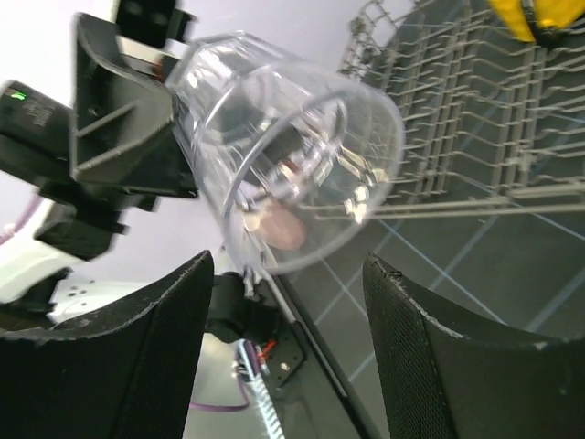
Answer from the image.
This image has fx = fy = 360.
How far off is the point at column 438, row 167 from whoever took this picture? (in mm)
482 mm
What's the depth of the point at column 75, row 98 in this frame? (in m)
0.197 m
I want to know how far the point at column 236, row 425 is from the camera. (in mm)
563 mm
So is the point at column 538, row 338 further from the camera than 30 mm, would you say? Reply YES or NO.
YES
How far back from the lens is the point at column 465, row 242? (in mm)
415 mm
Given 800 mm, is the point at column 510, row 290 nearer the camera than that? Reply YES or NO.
YES
